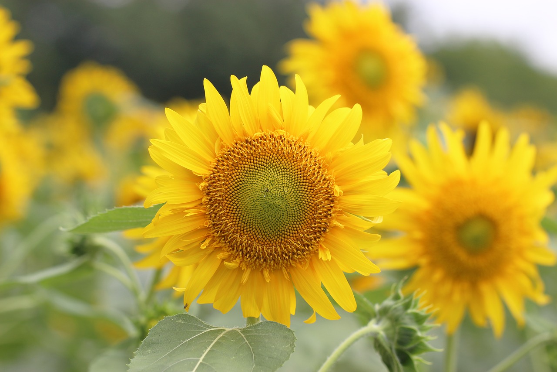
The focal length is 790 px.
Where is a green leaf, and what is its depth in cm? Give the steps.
Location: (117, 220)
Edge pixels: (67, 230), (159, 208)
Size in the image = √((159 - 67)² + (230 - 208)²) = 95 px
Actual size ≈ 5.7 cm
Depth = focal length × actual size / size in the image = 790 × 5.7 / 95 = 47.4 cm
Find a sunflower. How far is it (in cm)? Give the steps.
Location: (268, 200)
Edge pixels: (168, 113), (369, 274)
Size in the image = √((369 - 168)² + (274 - 113)²) = 258 px
Actual size ≈ 15.2 cm
Depth = focal length × actual size / size in the image = 790 × 15.2 / 258 = 46.5 cm
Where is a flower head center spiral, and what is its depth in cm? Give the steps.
Location: (270, 200)
Edge pixels: (265, 132), (274, 268)
Size in the image = √((274 - 265)² + (268 - 132)²) = 136 px
Actual size ≈ 8.2 cm
Depth = focal length × actual size / size in the image = 790 × 8.2 / 136 = 47.6 cm
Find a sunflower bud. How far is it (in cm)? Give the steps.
Location: (397, 328)
Edge pixels: (384, 300), (415, 370)
Size in the image = √((415 - 384)² + (370 - 300)²) = 77 px
Actual size ≈ 4.6 cm
Depth = focal length × actual size / size in the image = 790 × 4.6 / 77 = 47.2 cm
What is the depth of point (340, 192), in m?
0.47
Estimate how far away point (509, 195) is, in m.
0.62
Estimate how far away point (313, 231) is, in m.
0.47
